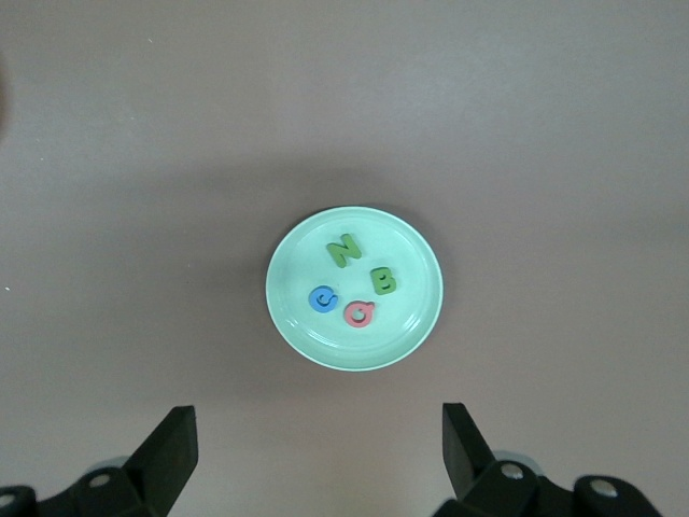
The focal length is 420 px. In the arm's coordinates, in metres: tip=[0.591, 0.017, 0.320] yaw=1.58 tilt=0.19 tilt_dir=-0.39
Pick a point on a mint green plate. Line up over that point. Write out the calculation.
Mint green plate: at (331, 333)
Spot straight below the gripper: (355, 232)
Gap right in the image ≈ -0.030 m
Gap up in the image ≈ -0.126 m
Image right, in the arm's axes = (cos(yaw), sin(yaw)) = (cos(1.58), sin(1.58)) = (-0.009, 1.000)
Image up, in the arm's axes = (-sin(yaw), cos(yaw)) = (-1.000, -0.009)
Move = gap right × image right + gap up × image up = -0.030 × (-0.009, 1.000) + (-0.126) × (-1.000, -0.009) = (0.126, -0.029) m
Target = tip + move = (0.591, 0.017) + (0.126, -0.029) = (0.717, -0.012) m
Distance to move = √(0.126² + (-0.029)²) = 0.129 m
Lined up before moving (within 0.02 m)? 0.129 ≥ 0.02, so no
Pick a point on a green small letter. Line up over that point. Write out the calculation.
Green small letter: at (342, 250)
Spot straight below the gripper: (355, 232)
Gap right in the image ≈ -0.014 m
Gap up in the image ≈ -0.021 m
Image right, in the arm's axes = (cos(yaw), sin(yaw)) = (cos(1.58), sin(1.58)) = (-0.009, 1.000)
Image up, in the arm's axes = (-sin(yaw), cos(yaw)) = (-1.000, -0.009)
Move = gap right × image right + gap up × image up = -0.014 × (-0.009, 1.000) + (-0.021) × (-1.000, -0.009) = (0.021, -0.014) m
Target = tip + move = (0.591, 0.017) + (0.021, -0.014) = (0.612, 0.003) m
Distance to move = √(0.021² + (-0.014)²) = 0.025 m
Lined up before moving (within 0.02 m)? 0.025 ≥ 0.02, so no
